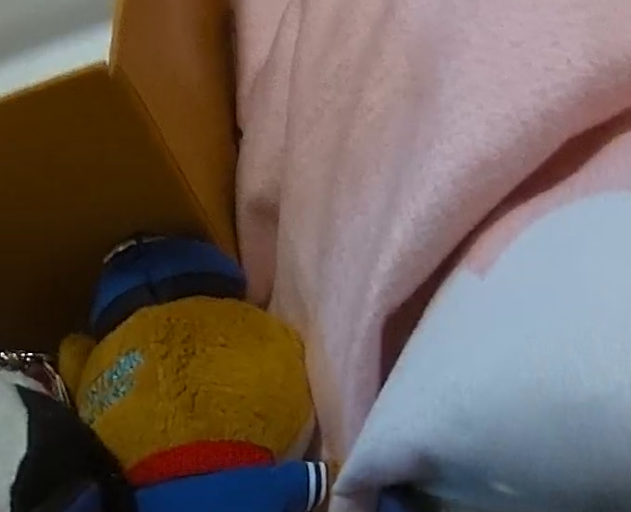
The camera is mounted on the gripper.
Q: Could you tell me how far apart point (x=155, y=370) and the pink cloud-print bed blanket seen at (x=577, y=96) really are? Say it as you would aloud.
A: twelve centimetres
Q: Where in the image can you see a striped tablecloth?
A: not in view
